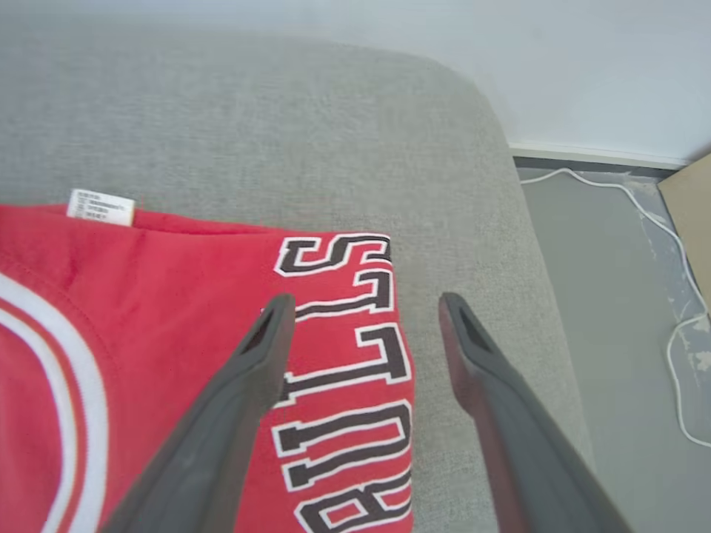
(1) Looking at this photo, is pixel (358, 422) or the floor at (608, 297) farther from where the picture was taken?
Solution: the floor at (608, 297)
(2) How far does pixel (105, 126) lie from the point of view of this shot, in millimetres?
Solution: 201 millimetres
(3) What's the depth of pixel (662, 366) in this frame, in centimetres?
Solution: 64.1 centimetres
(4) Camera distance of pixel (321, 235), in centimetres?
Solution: 18.6 centimetres
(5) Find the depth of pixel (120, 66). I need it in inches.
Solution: 8.7 inches
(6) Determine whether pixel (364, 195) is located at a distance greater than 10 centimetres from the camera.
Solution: yep
